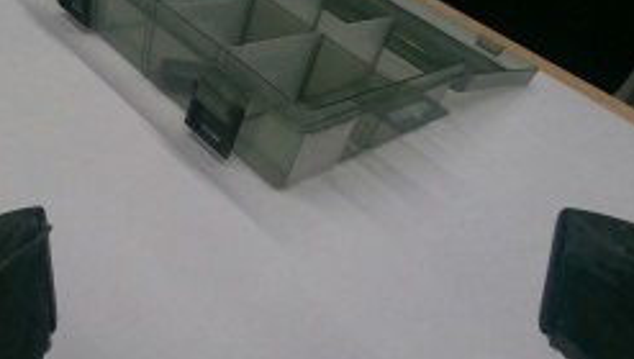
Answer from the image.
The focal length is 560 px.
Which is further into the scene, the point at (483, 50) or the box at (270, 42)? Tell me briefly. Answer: The point at (483, 50) is the farther one.
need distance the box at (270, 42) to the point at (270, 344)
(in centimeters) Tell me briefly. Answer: Just about 13.2cm.
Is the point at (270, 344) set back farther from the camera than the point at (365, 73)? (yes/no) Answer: no
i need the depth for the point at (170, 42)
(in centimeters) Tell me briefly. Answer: Roughly 24.5cm from the viewpoint.
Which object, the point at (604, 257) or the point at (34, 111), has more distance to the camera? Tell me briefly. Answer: I'd go with the point at (34, 111).
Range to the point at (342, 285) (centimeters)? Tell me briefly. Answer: It's about 20.9cm away.
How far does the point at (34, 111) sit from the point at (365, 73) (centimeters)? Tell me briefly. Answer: Close to 14.7cm.
